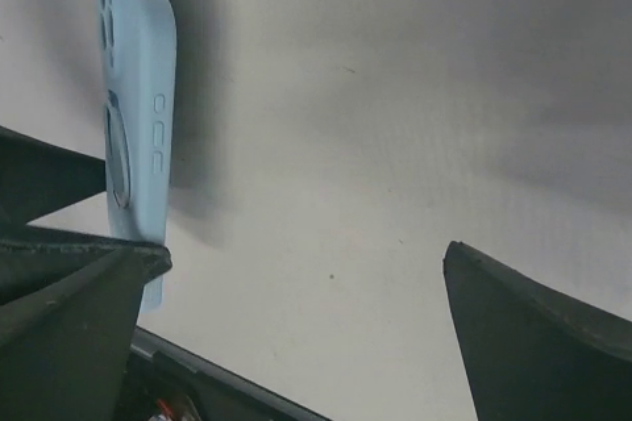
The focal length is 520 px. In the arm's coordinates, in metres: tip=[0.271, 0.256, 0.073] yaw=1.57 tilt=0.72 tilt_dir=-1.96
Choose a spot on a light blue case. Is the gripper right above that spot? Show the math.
Light blue case: pixel (137, 36)
Where the gripper would land: (401, 164)
Gap right in the image ≈ -0.093 m
Gap up in the image ≈ 0.039 m
Image right, in the arm's axes = (cos(yaw), sin(yaw)) = (cos(1.57), sin(1.57)) = (0.001, 1.000)
Image up, in the arm's axes = (-sin(yaw), cos(yaw)) = (-1.000, 0.001)
Move = gap right · image right + gap up · image up = -0.093 · (0.001, 1.000) + 0.039 · (-1.000, 0.001) = (-0.039, -0.093) m
Target = tip + move = (0.271, 0.256) + (-0.039, -0.093) = (0.232, 0.163) m
Length of the move = √((-0.039)² + (-0.093)²) = 0.101 m
Lined up (within 0.02 m)? 0.101 ≥ 0.02, so no
